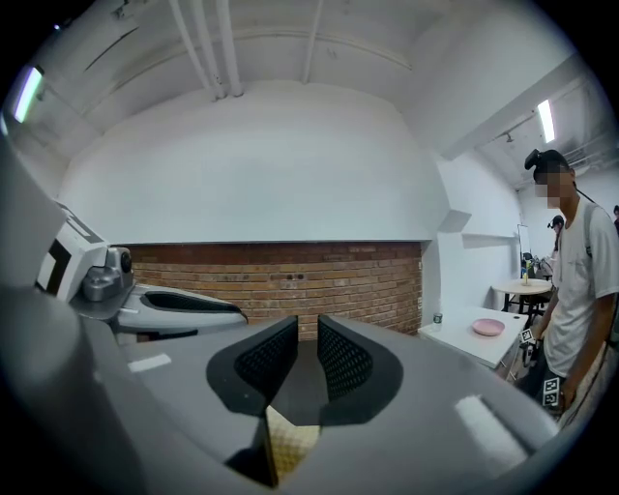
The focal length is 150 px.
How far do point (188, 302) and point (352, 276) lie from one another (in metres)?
1.013

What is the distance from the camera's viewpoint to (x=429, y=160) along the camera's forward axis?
0.902m

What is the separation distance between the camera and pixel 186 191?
0.765 meters

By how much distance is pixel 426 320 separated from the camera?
1005 millimetres

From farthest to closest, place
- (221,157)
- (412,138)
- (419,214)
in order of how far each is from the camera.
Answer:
(412,138), (419,214), (221,157)

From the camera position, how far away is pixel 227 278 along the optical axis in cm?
88.9

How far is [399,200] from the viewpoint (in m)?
0.977

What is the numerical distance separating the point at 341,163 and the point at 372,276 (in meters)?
0.847

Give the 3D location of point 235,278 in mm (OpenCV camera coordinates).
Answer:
(-487, 226, 897)

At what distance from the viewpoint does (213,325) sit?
93mm

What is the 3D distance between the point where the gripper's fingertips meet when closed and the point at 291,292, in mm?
885

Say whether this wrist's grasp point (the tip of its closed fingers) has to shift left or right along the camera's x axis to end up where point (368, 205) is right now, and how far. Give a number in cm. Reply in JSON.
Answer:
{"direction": "right", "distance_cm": 41.3}

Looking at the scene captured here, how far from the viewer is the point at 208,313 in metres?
0.097

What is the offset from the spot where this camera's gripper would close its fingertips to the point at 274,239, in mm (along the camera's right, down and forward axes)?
(-192, -86, 716)

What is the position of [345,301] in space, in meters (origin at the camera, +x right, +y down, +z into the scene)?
(0.263, 0.402, 0.990)

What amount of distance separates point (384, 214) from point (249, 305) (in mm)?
1113

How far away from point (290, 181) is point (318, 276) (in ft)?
2.122

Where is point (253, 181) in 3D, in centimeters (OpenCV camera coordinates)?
(-34.2, -39.6, 83.5)

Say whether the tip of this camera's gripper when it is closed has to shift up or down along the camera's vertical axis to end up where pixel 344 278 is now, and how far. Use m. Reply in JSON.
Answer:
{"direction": "down", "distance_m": 0.188}

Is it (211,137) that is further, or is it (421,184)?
(421,184)

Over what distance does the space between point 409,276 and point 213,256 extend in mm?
1528

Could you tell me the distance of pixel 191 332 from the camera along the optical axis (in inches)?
3.15

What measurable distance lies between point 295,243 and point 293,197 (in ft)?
0.976

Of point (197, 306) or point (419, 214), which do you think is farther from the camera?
point (419, 214)

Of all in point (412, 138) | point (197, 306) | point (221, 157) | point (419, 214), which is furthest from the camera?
point (412, 138)

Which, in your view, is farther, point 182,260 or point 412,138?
point 412,138

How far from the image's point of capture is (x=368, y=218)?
0.921 metres
